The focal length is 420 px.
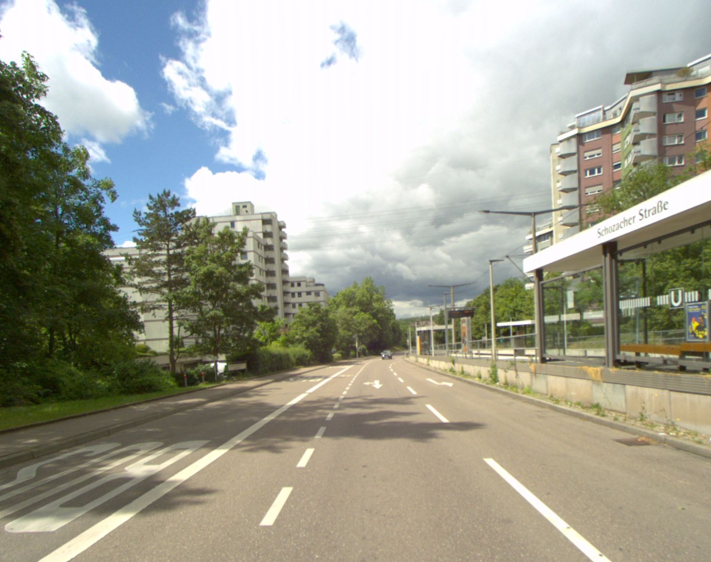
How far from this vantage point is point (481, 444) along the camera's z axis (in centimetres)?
686

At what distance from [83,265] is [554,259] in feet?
83.5

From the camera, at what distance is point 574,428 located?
25.5ft

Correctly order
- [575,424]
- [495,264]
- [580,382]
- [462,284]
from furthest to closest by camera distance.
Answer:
1. [462,284]
2. [495,264]
3. [580,382]
4. [575,424]

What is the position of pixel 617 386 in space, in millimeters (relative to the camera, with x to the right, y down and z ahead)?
(5154, 2067, 7865)

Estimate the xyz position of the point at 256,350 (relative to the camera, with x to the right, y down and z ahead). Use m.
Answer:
(-6.63, 4.74, 28.16)

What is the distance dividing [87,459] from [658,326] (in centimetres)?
3829

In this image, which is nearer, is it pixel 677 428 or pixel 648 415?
pixel 677 428

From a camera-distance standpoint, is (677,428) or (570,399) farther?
(570,399)

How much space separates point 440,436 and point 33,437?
835 centimetres

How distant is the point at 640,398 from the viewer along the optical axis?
284 inches

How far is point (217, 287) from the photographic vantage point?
23.8m

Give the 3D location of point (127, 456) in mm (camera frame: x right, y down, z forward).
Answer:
(-3999, 3064, 7045)

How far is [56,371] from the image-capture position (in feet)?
56.8

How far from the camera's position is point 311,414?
10854 millimetres

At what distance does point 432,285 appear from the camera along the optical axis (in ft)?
183

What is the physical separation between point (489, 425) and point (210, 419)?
7.22 metres

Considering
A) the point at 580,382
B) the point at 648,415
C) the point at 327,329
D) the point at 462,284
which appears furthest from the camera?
the point at 462,284

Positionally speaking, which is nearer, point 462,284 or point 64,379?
point 64,379

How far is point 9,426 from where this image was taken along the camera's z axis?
952 centimetres

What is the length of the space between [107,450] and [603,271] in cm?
1049

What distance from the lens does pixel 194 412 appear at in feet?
40.3

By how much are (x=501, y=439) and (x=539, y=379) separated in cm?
523
